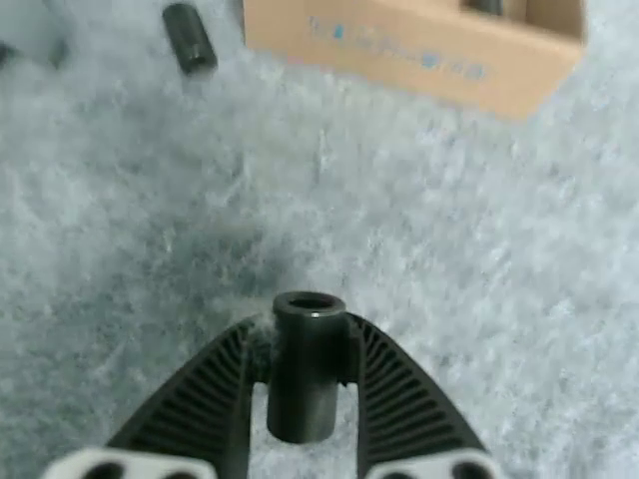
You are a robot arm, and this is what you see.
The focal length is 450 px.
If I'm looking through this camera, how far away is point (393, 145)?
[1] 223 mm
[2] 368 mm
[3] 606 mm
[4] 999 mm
1
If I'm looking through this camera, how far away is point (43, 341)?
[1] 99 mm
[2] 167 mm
2
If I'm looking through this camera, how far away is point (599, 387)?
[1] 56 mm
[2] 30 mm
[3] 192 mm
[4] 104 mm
3
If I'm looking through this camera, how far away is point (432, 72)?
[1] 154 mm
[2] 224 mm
2
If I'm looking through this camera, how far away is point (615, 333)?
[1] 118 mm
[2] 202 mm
2
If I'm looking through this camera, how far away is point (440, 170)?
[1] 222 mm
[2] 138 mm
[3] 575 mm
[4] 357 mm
1
